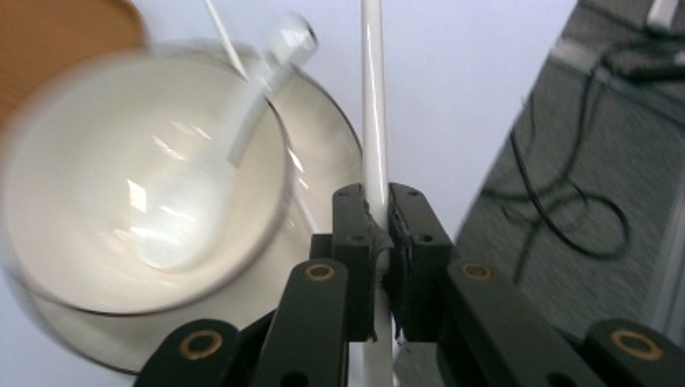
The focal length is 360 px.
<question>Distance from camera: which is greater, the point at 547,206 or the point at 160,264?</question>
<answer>the point at 547,206</answer>
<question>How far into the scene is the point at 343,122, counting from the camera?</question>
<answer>0.209 metres</answer>
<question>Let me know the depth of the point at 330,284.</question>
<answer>0.066 metres</answer>
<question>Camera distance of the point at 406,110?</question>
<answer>0.250 metres</answer>
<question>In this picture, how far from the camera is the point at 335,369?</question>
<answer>0.048 metres</answer>
